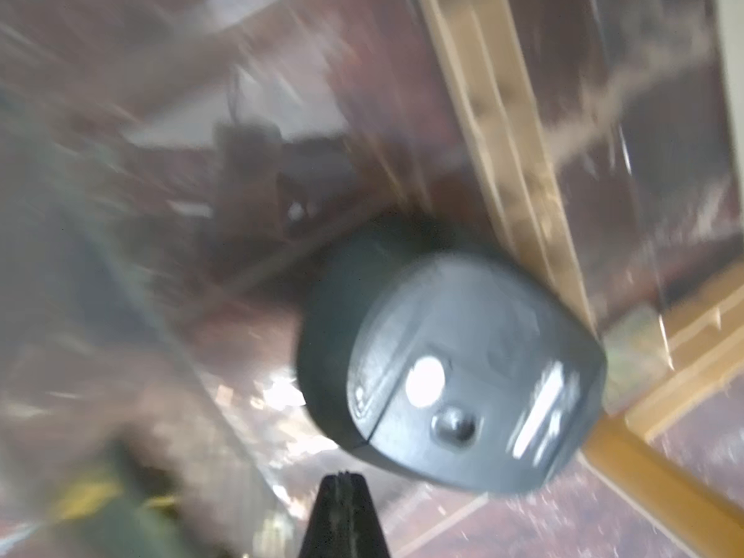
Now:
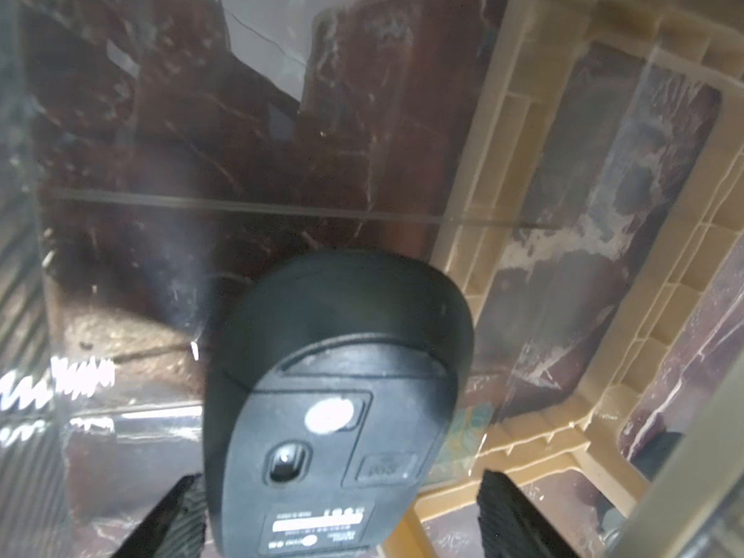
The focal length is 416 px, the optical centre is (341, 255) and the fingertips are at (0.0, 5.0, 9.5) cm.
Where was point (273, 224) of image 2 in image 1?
[332, 248]
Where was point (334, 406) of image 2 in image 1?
[418, 376]
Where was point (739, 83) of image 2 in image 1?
out of view
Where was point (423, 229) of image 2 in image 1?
[460, 173]
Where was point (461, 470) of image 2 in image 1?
[659, 365]
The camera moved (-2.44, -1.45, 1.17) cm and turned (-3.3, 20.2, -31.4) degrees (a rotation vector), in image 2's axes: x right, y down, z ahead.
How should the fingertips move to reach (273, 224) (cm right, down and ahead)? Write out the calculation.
In image 1: (332, 248)
Lens distortion: small
Without the rotation = (332, 248) rotated by (3.3, -20.2, 31.4) degrees = (198, 178)
Shift in x = 198 − 273 = -75 px
Pixels from centre = 198 − 341 = -143 px
Depth = (focal length × move right − pixels from centre × move ahead) / shift = (416 × (-2.44) − (-143) × 1.17) / (-75) = (-1015.04 − (-167.31)) / (-75) = -847.73 / (-75) = 11.3 cm
Right of the camera = (x − centre x) × depth / focal length = (273 − 341) × 11.3 / 416 = -1.8 cm
Down from the camera = (y − centre y) × depth / focal length = (224 − 255) × 11.3 / 416 = -0.8 cm
Offset = (right, down, depth) − fingertips = (-1.8, -0.8, 11.3) − (0.0, 5.0, 9.5) = (-1.8, -5.8, 1.8) cm
Between the fingers? no
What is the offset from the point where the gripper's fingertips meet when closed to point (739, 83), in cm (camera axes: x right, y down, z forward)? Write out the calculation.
In image 1: out of view, so can't triangulate
Estimated depth ≈ 17.5 cm
Right of the camera ≈ 16.8 cm
Down from the camera ≈ -6.8 cm
Offset = (right, down, depth) − fingertips = (16.8, -6.8, 17.5) − (0.0, 5.0, 9.5) = (16.8, -11.8, 8.0) cm
Between the fingers? no
